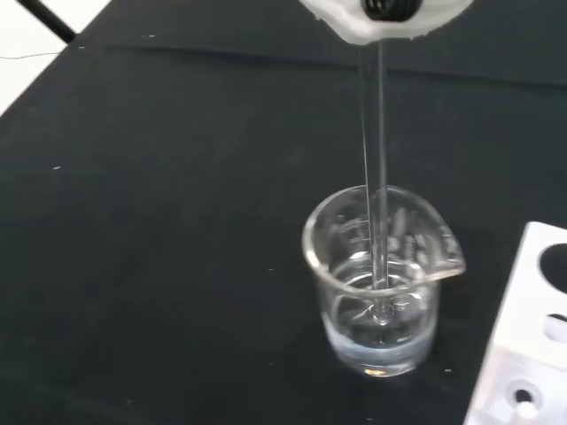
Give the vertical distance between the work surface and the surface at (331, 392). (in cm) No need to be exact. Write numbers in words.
Zero centimetres.
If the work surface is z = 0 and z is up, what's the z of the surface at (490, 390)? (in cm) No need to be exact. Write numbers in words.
Three centimetres.
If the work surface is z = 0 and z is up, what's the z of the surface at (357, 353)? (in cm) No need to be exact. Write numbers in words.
Three centimetres.
